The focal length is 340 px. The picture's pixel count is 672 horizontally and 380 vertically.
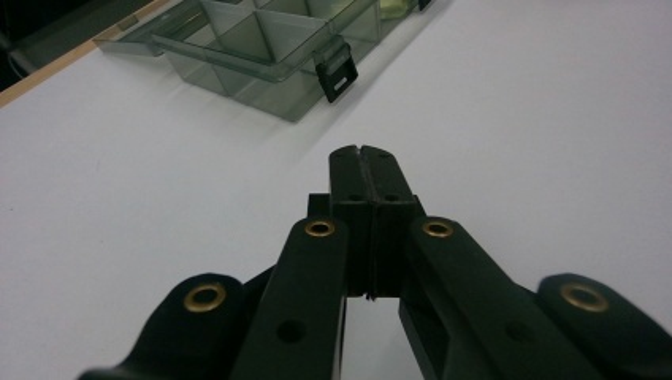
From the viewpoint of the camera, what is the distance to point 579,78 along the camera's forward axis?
0.616 ft

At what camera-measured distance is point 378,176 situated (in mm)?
96

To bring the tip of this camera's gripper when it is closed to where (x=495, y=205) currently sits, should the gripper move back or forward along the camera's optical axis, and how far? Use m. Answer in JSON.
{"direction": "forward", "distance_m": 0.037}

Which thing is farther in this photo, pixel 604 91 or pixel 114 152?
pixel 114 152

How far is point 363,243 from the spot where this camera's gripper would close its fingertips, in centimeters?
2.7

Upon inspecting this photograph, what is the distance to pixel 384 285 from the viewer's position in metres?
0.090

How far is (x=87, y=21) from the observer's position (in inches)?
54.86

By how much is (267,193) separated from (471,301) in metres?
0.138

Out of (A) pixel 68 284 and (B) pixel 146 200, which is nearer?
(A) pixel 68 284

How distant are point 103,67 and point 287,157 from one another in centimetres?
24.5

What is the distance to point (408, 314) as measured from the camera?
0.082 m

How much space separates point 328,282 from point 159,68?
11.88 inches

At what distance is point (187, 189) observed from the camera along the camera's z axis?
0.639 ft

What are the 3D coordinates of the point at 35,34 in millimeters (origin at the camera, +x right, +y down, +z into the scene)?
(-1141, -594, 1303)

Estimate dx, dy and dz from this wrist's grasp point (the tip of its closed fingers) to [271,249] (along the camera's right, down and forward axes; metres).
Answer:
(-0.040, 0.021, 0.046)

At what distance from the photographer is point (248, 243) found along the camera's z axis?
0.536 ft

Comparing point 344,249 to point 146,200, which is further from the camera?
point 146,200

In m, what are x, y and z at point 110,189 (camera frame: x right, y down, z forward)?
(-0.137, 0.000, 0.208)

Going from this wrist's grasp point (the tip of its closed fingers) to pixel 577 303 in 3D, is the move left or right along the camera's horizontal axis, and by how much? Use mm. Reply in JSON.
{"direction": "right", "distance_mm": 31}

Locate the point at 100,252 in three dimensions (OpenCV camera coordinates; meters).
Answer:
(-0.122, 0.033, 0.178)

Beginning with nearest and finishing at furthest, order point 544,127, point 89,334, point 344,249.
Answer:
1. point 344,249
2. point 89,334
3. point 544,127

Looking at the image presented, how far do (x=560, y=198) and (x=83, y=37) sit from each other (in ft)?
5.927

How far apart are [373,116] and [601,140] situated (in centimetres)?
11.3

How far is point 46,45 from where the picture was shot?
1.310 m

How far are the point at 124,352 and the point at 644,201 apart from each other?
0.726 ft

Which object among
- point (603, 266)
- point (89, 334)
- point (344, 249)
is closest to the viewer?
point (344, 249)

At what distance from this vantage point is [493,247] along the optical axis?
0.454 feet
